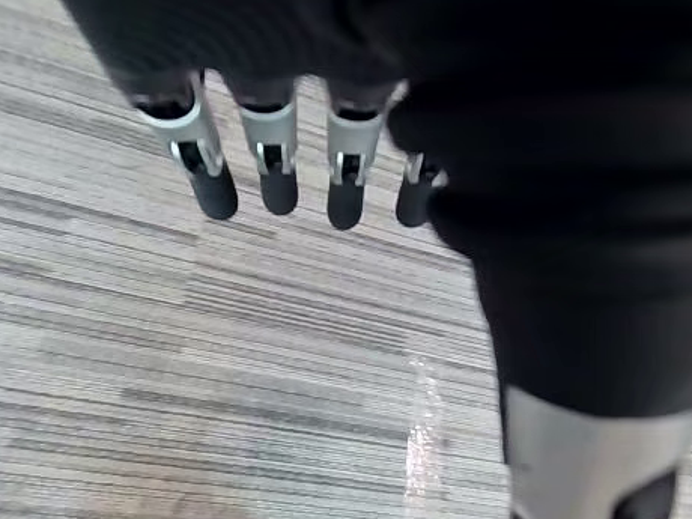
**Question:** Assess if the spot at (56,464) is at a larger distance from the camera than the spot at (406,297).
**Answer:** no

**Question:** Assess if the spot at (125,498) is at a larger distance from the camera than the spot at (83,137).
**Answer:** no

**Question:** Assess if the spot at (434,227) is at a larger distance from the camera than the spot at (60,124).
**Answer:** no

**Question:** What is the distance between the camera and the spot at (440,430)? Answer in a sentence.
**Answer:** The spot at (440,430) sits 63.2 centimetres from the camera.

